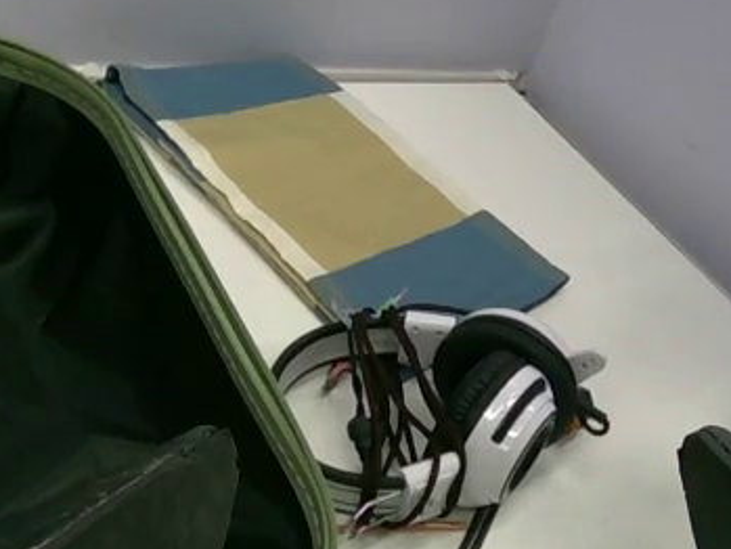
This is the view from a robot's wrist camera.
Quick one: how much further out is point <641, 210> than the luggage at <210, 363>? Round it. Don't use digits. Fifty-four centimetres.
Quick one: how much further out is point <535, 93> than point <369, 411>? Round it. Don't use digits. Fifty-five centimetres.
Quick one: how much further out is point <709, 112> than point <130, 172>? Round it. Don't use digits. Thirty-nine centimetres.
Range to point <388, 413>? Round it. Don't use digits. Fifty-three centimetres.
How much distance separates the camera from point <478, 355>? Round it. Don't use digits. Fifty-three centimetres.
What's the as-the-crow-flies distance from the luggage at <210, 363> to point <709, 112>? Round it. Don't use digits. Sixty-nine centimetres.
